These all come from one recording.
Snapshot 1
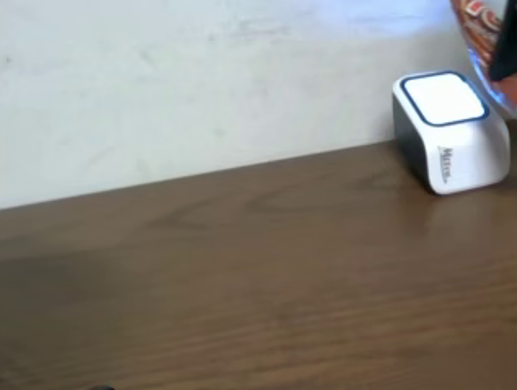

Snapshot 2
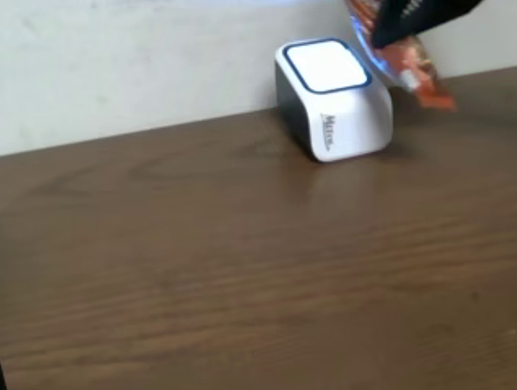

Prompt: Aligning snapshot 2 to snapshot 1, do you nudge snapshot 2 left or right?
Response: right

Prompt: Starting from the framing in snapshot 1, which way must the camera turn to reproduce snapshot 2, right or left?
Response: right

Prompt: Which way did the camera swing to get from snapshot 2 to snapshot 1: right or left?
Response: left

